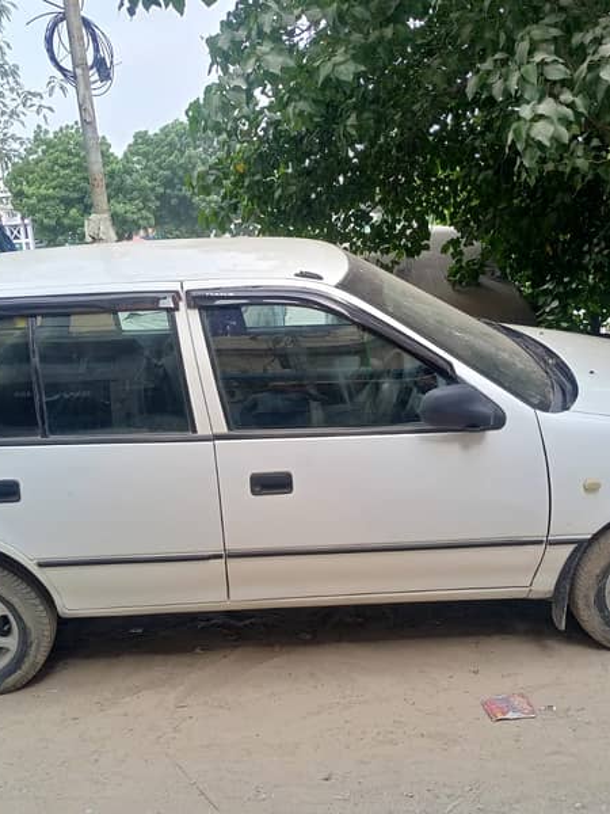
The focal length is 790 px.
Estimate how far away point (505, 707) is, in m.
2.984
